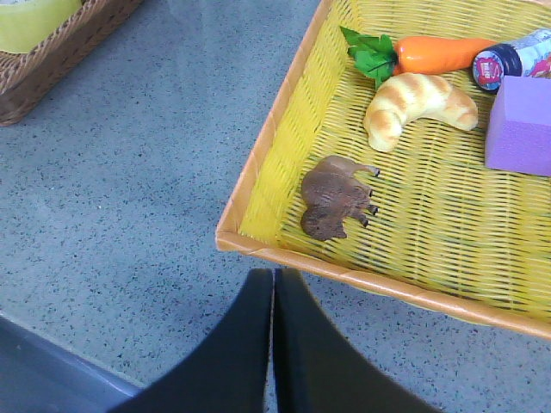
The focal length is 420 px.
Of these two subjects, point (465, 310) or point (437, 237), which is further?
point (437, 237)

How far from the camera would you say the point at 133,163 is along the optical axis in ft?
1.294

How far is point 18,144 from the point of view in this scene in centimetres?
40.1

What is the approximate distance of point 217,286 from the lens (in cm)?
33.0

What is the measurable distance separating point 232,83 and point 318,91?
106 millimetres

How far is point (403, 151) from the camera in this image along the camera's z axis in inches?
15.79

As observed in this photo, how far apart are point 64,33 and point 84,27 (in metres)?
0.035

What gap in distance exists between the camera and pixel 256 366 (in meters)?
0.067

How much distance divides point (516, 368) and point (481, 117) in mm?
242

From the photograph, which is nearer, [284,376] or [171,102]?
[284,376]

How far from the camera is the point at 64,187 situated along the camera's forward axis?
1.240 feet

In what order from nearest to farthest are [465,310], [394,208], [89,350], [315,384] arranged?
[315,384] → [465,310] → [89,350] → [394,208]

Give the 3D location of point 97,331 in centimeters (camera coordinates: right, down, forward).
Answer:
(-12.7, 9.8, 31.0)

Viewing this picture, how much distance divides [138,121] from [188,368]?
391 millimetres

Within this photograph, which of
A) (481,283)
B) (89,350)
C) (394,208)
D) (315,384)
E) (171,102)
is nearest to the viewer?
(315,384)

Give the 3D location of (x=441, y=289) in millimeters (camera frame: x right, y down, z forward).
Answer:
(126, 70, 319)

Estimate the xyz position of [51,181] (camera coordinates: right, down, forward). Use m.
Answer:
(-0.197, -0.014, 0.381)

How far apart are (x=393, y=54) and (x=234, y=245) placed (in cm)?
28.8

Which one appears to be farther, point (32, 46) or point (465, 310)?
point (32, 46)

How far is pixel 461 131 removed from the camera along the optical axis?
16.49 inches

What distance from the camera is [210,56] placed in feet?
1.578

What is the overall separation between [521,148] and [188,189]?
29.1 cm

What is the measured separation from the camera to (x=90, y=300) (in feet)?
1.058
